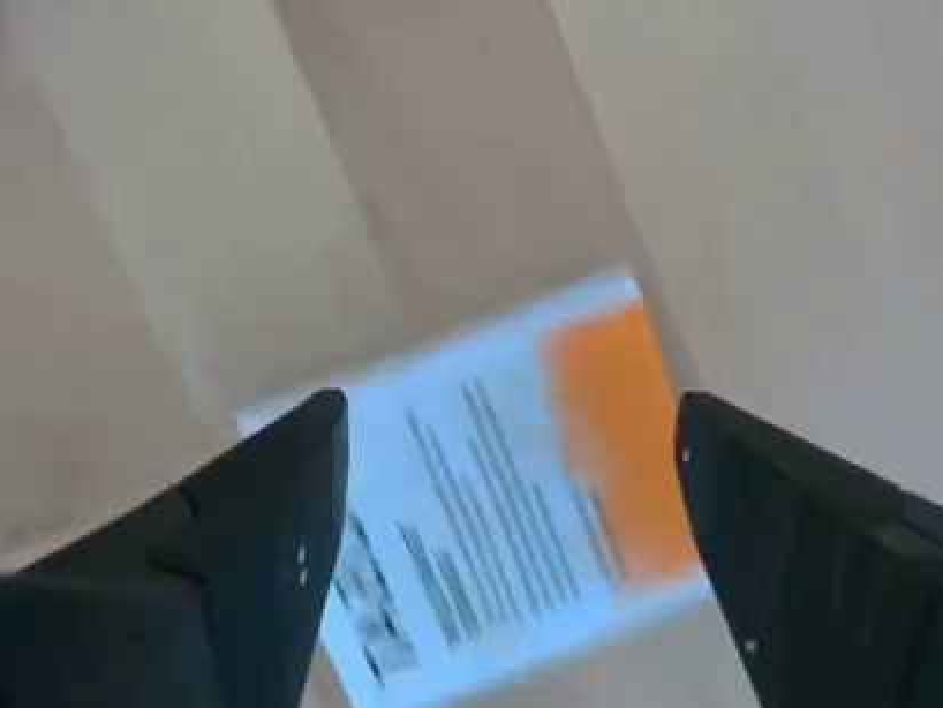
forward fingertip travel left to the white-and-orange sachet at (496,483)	1.2 inches
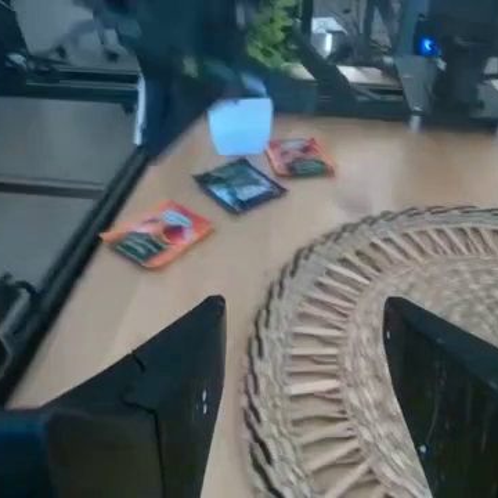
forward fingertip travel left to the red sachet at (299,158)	15.1 inches
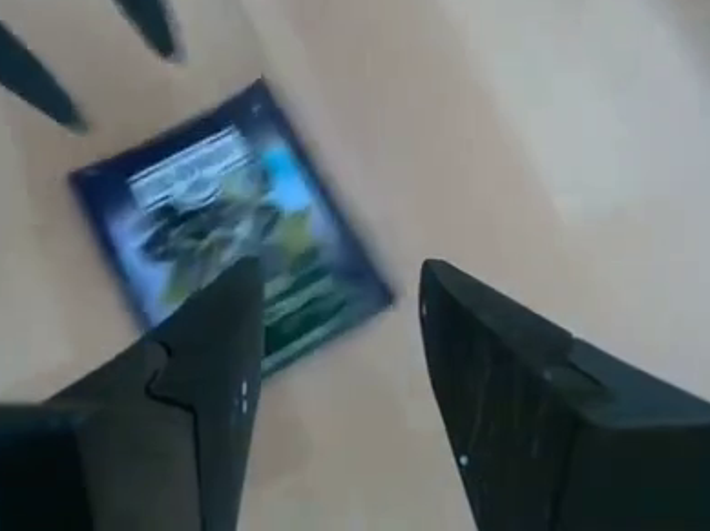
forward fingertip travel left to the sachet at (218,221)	2.3 inches
